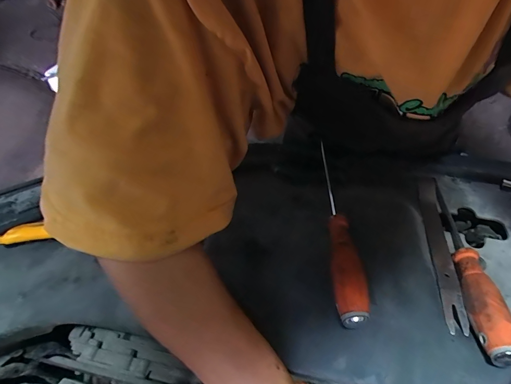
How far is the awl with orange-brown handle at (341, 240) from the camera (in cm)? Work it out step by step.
Opposite edges: (322, 140), (349, 328)
Real span ≈ 21.6 cm
Apparent span = √((349 − 322)² + (328 − 140)²) = 190 px
Focal length ≈ 300 px
Depth = focal length × real span / apparent span = 300 × 21.6 / 190 = 34.1 cm
